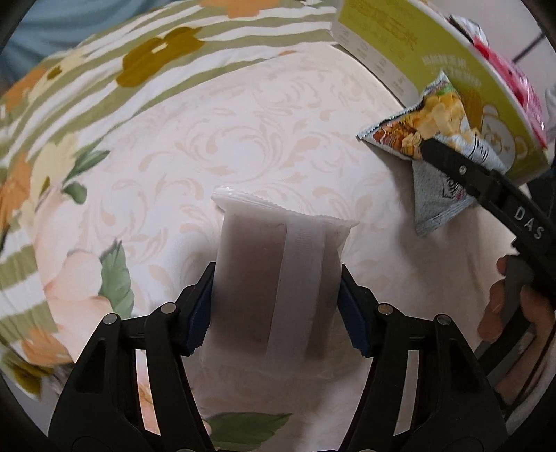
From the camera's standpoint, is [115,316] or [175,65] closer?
[115,316]

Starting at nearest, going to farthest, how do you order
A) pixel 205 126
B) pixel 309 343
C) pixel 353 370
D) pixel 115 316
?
pixel 115 316 < pixel 309 343 < pixel 353 370 < pixel 205 126

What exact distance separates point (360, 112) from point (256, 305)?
202 mm

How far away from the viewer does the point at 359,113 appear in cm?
19.3

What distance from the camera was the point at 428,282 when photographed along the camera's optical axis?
15.3cm

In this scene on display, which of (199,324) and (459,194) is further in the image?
(459,194)

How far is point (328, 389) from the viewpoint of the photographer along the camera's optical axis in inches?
4.59

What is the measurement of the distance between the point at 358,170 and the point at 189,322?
0.163 m

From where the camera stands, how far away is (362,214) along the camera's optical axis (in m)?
0.159

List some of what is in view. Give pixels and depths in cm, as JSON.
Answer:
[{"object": "translucent white packet", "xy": [278, 271], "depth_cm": 9.7}, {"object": "floral cloth", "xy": [174, 145], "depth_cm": 15.3}]

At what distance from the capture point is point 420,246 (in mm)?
161

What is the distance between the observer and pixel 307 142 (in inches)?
6.71

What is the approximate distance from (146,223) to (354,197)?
0.157m

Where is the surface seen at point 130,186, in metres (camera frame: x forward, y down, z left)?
(0.136, -0.021, 0.114)

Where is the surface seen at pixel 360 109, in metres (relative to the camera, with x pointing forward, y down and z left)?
(0.196, -0.110, -0.087)

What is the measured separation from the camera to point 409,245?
159 millimetres

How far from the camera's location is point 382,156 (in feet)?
0.591

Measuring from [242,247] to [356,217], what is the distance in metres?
0.095
